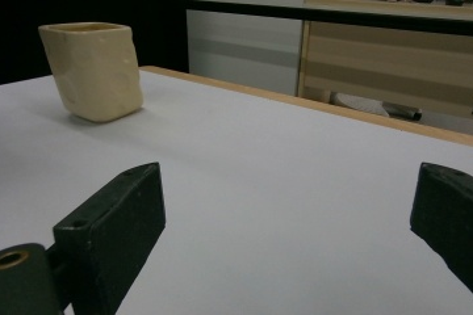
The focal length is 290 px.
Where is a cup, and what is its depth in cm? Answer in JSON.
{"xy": [90, 49], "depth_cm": 32.0}
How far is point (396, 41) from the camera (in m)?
1.268
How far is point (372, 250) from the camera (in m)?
0.207
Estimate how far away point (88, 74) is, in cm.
33.1
